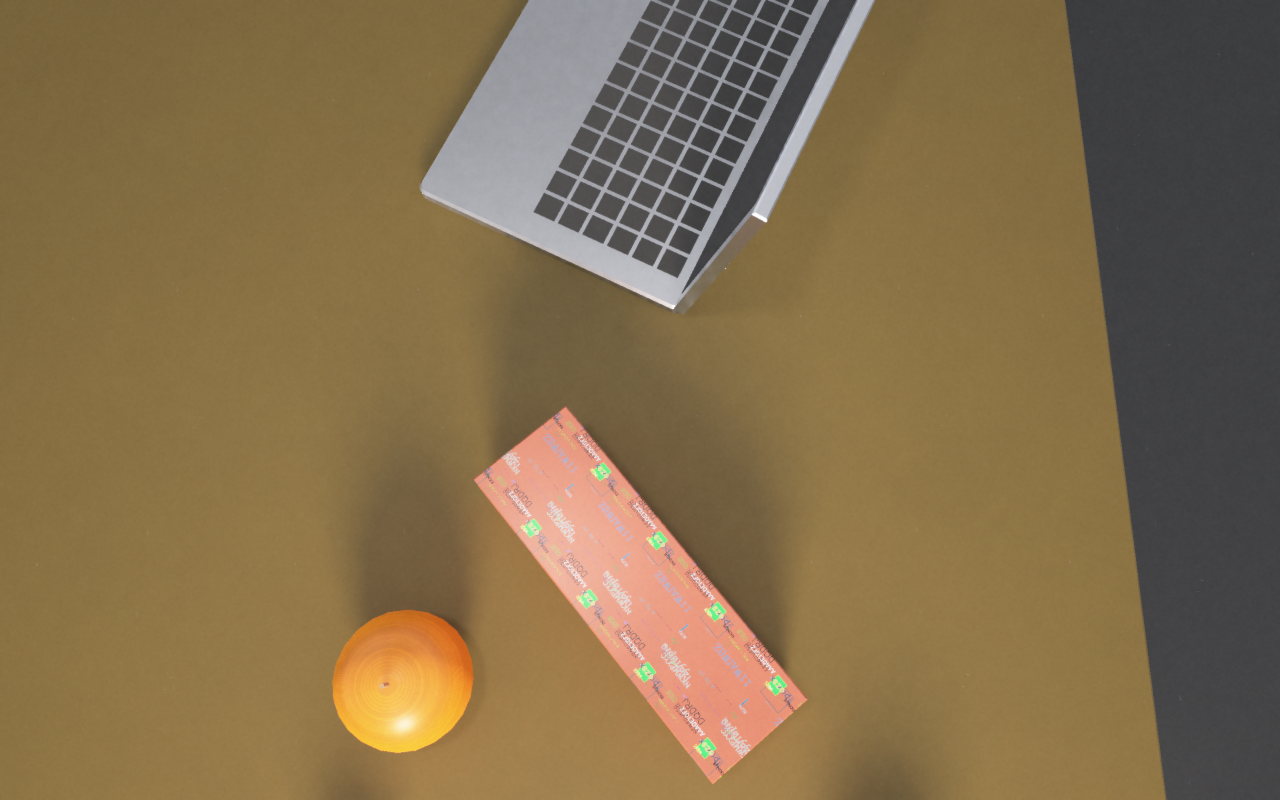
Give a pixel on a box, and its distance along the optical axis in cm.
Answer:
(641, 594), 50.5 cm

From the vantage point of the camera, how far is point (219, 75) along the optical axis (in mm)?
662

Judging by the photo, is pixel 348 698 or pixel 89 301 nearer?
pixel 348 698

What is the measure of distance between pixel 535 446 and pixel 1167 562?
1.34 m

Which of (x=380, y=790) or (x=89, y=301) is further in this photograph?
(x=89, y=301)

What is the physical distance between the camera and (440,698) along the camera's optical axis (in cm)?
50.2

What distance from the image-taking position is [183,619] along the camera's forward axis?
0.57m

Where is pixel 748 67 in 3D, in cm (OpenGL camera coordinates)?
(7.8, 24.0, -64.9)

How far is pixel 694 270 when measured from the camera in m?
0.59

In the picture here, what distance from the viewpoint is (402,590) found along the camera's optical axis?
1.895 ft

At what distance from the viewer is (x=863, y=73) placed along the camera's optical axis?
0.66 meters

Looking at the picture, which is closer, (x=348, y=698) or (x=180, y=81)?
(x=348, y=698)

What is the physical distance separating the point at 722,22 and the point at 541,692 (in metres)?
0.49

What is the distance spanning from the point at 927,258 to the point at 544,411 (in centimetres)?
28.8

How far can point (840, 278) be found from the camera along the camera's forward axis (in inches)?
24.63

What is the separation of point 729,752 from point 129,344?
477 mm

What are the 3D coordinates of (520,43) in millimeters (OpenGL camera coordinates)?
(-87, 260, -654)

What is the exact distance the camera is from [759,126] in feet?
2.10
